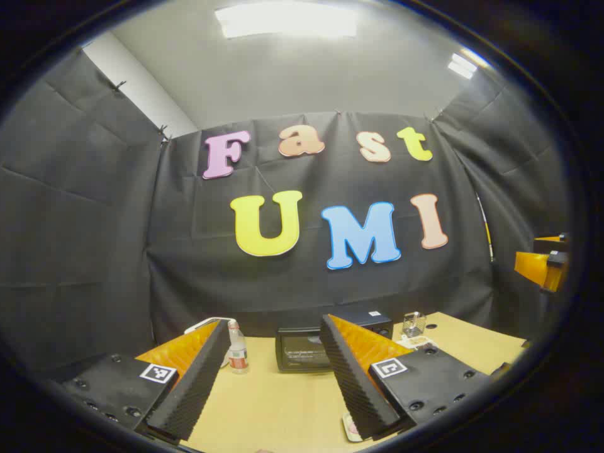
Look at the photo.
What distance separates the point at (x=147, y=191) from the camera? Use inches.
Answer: 34.7 in.
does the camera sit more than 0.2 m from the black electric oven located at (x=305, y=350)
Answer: Yes.
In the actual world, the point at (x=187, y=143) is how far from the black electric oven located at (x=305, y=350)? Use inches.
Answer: They're about 58.8 in apart.
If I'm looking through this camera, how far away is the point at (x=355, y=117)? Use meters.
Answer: It's about 1.187 m away.
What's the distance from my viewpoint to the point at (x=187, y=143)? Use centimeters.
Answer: About 112.9 cm from the camera.
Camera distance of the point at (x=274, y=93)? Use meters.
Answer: Roughly 2.147 m.
